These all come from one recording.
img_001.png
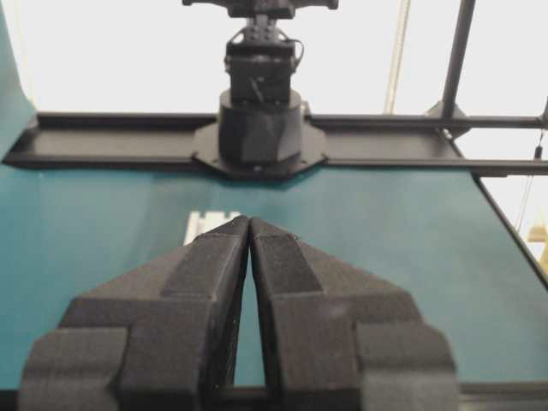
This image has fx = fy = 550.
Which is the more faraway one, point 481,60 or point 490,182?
point 481,60
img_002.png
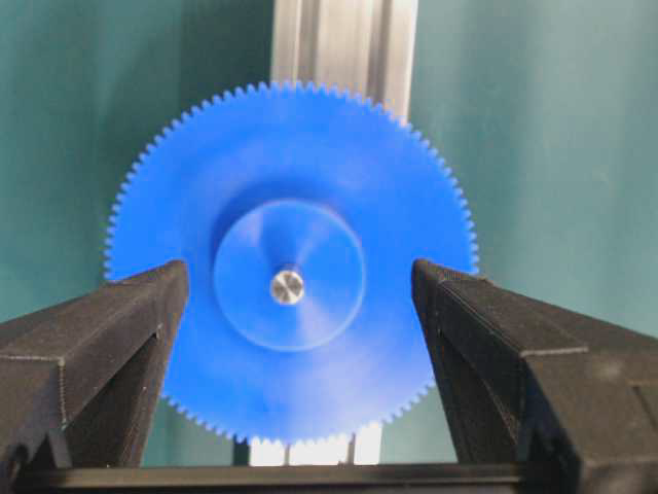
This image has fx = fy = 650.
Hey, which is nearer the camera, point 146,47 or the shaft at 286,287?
the shaft at 286,287
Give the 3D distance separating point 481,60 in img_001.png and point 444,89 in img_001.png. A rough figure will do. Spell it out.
thirty-four centimetres
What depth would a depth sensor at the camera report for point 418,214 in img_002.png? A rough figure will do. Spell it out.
twenty-four centimetres
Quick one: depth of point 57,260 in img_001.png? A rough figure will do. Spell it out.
sixty-three centimetres
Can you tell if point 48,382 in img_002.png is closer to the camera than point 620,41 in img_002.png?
yes
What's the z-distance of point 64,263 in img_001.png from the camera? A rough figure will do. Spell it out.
sixty-three centimetres
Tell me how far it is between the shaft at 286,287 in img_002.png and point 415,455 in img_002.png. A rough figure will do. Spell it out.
fourteen centimetres
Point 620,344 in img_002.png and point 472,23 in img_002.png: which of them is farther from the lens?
point 472,23 in img_002.png
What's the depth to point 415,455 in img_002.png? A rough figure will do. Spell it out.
thirty-three centimetres
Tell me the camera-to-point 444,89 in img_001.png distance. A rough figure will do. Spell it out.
ninety-nine centimetres
